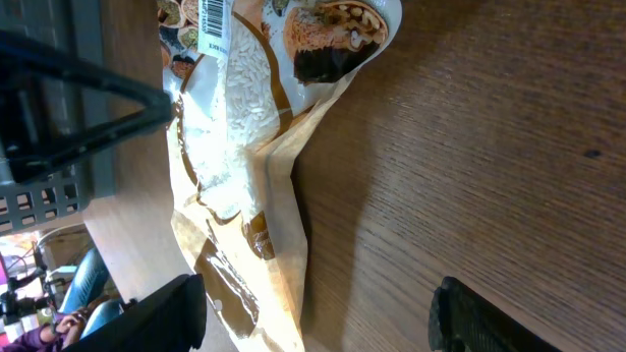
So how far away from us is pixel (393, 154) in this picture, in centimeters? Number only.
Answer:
13.0
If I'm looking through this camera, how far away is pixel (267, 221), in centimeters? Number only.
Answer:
15.1
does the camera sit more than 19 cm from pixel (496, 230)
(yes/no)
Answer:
no
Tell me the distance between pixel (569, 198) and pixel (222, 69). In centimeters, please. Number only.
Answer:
15.6
